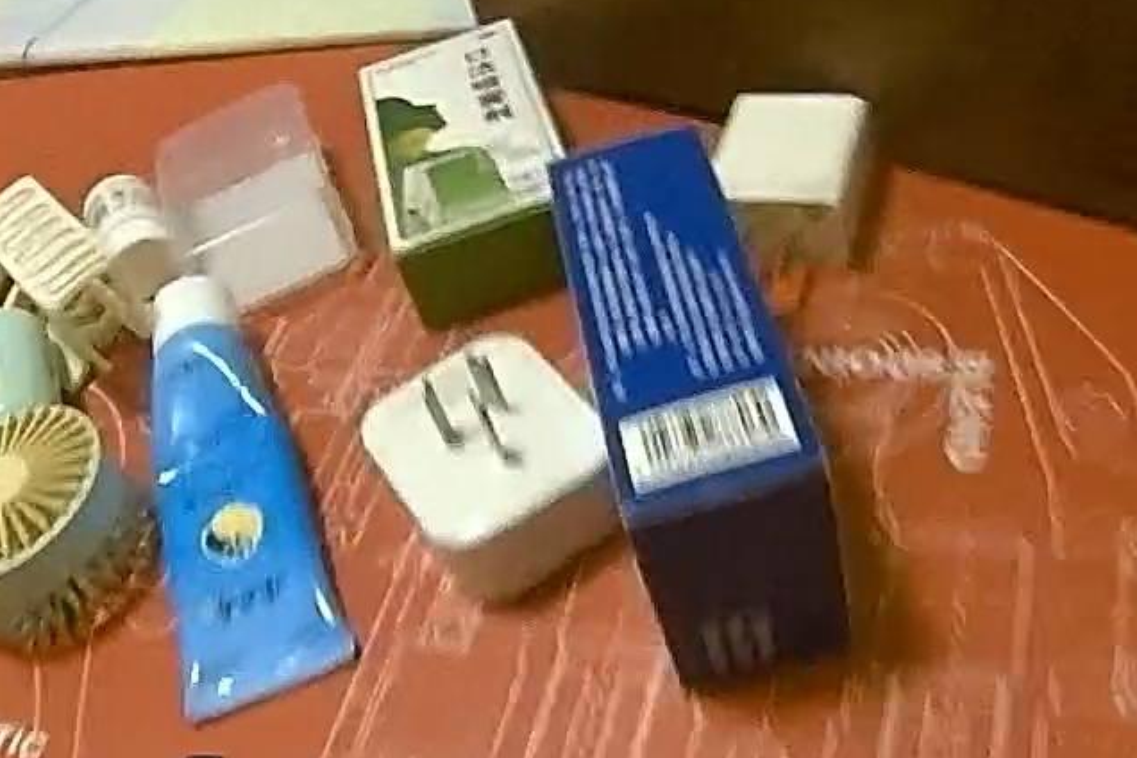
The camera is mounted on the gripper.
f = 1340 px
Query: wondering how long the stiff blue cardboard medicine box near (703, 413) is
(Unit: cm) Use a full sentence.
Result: At its longest, the stiff blue cardboard medicine box near (703, 413) measures roughly 12.8 centimeters.
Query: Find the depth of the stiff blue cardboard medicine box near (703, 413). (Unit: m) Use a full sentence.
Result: The stiff blue cardboard medicine box near (703, 413) has a depth from the camera of 0.254 meters.
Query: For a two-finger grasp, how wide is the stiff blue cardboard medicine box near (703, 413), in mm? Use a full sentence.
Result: To grasp the stiff blue cardboard medicine box near (703, 413), the gripper must open about 38 millimeters.
